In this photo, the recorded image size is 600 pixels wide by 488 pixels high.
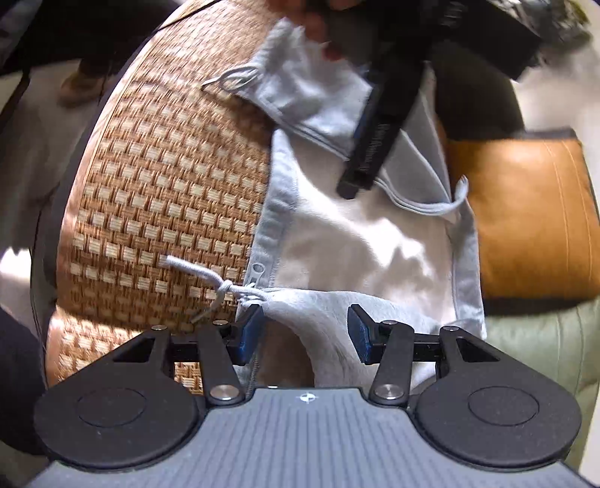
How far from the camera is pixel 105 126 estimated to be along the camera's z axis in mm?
161

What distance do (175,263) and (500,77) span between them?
2.824ft

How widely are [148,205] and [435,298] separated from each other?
1.406 feet

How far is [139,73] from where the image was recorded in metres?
0.177

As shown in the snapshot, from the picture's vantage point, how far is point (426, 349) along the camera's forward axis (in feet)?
0.275

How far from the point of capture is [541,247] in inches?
16.09

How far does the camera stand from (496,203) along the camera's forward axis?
0.489 metres

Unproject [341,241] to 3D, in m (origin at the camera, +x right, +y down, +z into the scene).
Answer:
(0.032, 0.000, 0.268)

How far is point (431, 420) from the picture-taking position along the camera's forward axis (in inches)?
1.74

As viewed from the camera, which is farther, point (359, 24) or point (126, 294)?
point (126, 294)

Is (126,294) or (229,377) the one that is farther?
(126,294)

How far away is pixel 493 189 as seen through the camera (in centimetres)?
50.3

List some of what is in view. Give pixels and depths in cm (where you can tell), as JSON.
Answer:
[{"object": "knotted drawstring", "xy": [210, 277], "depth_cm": 21.5}, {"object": "woven seat", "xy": [149, 187], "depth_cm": 18.5}, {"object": "floor", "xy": [47, 122]}]

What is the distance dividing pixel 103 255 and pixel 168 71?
0.165 meters

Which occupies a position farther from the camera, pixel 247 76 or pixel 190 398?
pixel 247 76

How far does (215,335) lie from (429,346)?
7.1 cm

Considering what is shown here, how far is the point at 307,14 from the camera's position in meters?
0.102

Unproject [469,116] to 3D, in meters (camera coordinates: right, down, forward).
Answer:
(0.469, -0.363, 0.662)
